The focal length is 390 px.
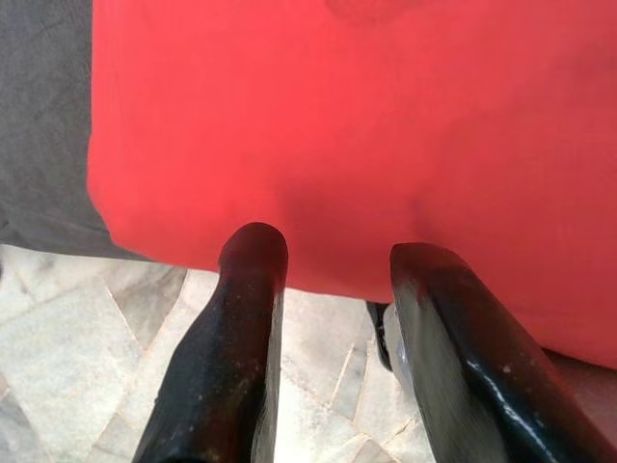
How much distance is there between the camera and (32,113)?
214mm

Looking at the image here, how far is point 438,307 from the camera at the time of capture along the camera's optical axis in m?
0.07

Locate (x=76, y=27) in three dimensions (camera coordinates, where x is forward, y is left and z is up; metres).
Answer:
(0.184, 0.110, 0.096)

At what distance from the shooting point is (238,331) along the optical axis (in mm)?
60

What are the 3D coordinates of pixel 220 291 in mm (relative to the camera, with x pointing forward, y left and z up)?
(69, 16, -11)

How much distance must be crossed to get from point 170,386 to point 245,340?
0.01 metres

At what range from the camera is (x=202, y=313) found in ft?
0.21

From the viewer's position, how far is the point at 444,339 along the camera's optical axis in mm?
65

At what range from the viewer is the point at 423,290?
0.07 metres

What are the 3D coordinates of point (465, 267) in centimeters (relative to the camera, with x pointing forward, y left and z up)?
(7.7, -3.1, -0.7)

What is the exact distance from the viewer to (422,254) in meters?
0.09

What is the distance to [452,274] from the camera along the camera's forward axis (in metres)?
0.07

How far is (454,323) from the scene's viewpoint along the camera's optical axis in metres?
0.07
